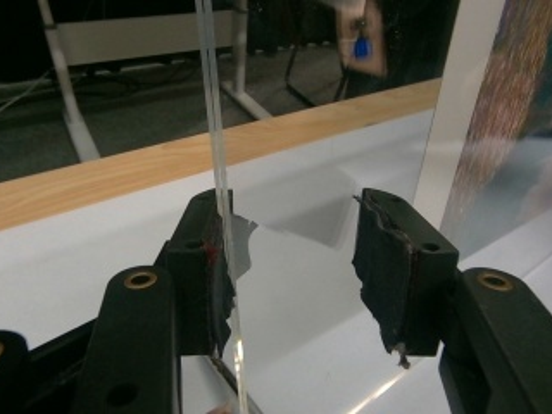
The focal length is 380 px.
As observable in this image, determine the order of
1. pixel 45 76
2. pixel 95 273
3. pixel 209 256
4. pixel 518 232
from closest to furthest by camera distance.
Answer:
1. pixel 209 256
2. pixel 95 273
3. pixel 518 232
4. pixel 45 76

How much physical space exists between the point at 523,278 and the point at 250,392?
20.0cm

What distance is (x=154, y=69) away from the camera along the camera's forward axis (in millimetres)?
2061

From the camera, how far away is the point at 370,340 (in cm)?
21.0

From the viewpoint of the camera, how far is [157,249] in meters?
0.24

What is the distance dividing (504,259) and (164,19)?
1.65m

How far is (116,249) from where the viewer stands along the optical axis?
24.0 centimetres

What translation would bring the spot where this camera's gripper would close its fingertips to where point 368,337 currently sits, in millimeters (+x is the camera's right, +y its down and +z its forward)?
(46, 71, 99)

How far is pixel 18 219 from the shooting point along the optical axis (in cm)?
27.4

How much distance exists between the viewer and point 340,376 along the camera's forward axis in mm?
192

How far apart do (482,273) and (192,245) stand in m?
0.06

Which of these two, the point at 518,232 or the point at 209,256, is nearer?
the point at 209,256

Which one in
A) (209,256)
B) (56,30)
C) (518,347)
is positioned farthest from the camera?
(56,30)

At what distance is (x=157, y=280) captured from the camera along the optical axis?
2.77 inches

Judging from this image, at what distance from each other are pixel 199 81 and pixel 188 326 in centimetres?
207.9

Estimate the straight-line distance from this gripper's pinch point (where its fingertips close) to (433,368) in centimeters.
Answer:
14.6

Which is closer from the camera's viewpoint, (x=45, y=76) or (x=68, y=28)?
(x=68, y=28)

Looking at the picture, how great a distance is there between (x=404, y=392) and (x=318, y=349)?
0.05 metres

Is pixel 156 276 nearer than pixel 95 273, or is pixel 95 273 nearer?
pixel 156 276

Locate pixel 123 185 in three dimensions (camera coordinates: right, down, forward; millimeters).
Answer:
(-133, -19, 319)

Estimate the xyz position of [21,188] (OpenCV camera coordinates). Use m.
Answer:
(-0.211, -0.015, 0.300)

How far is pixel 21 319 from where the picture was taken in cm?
19.5

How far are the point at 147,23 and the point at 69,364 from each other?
172.5 cm

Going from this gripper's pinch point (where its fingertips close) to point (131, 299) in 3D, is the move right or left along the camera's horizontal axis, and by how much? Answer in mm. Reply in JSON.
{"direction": "left", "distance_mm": 31}

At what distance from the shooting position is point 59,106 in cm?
164.8

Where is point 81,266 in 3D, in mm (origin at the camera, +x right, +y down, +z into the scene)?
(-120, 37, 226)

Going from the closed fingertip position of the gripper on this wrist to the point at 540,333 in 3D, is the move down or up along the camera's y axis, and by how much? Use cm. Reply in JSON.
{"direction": "down", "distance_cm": 1.7}
